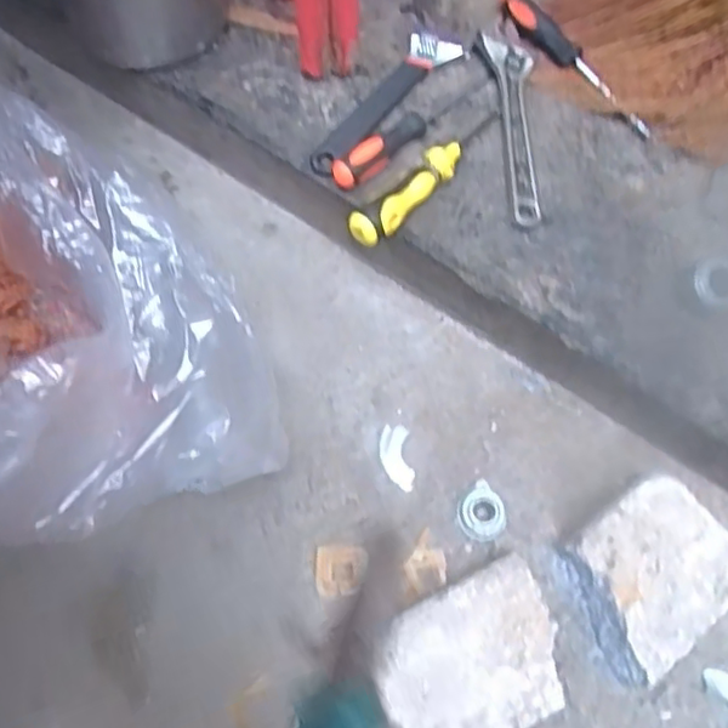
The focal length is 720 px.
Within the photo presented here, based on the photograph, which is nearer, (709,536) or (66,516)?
(66,516)

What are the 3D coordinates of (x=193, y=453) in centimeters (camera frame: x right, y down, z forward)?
(-10.9, 5.7, 46.1)

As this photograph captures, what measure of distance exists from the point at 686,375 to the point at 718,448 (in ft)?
0.197

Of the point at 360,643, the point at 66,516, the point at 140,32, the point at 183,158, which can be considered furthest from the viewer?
the point at 183,158

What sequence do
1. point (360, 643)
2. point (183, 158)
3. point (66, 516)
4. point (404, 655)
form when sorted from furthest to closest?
point (183, 158), point (404, 655), point (66, 516), point (360, 643)

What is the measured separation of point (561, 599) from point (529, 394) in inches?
6.75

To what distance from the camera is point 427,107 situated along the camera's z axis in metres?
0.614

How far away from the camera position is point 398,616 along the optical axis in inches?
20.63

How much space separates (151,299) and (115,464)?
115 mm

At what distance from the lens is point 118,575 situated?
57.9 centimetres

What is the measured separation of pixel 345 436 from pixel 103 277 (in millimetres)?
268

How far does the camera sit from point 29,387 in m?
0.360

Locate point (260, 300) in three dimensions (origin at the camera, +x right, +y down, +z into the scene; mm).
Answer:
(-95, -58, 660)

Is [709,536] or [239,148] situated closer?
[709,536]

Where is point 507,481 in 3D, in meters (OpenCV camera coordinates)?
(0.121, 0.098, 0.608)

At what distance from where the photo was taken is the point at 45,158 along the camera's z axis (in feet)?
1.492

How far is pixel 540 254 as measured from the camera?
22.90 inches

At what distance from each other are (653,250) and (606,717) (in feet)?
1.196

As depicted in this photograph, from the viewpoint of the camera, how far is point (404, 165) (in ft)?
1.918

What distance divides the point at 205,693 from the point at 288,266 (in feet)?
1.190

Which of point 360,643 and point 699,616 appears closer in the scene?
point 360,643

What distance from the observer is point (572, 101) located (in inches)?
24.27

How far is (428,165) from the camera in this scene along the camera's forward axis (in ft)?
1.881
